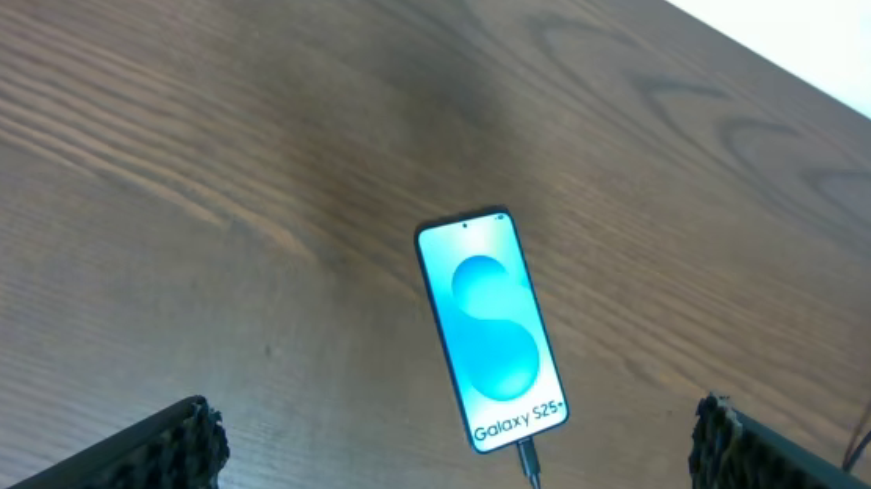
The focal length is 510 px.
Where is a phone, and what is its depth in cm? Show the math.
Position in the image: (478, 282)
Edges: (458, 214), (522, 437)
Apparent span = √((522 − 458)² + (437 − 214)²) = 232 px
Real span ≈ 16.2 cm
Distance = focal length × real span / apparent span = 510 × 16.2 / 232 = 35.6 cm
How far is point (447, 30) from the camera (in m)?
0.399
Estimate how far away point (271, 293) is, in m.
0.322
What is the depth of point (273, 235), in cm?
32.9
